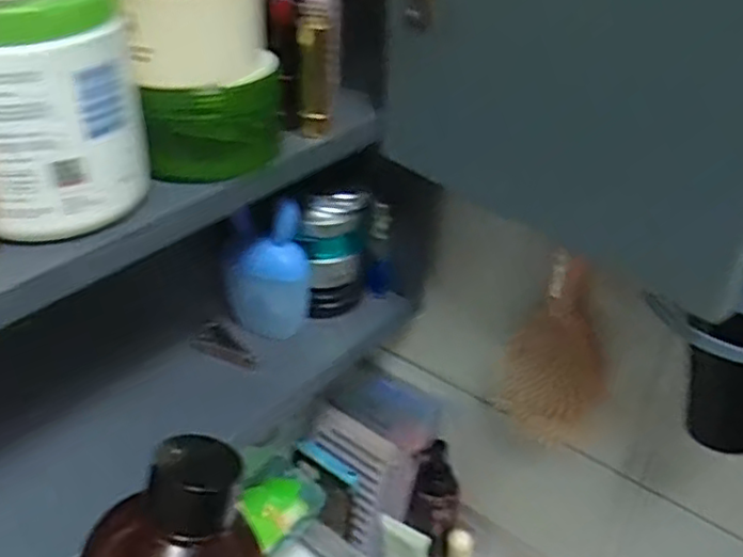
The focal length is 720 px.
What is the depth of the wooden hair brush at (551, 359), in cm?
52.9
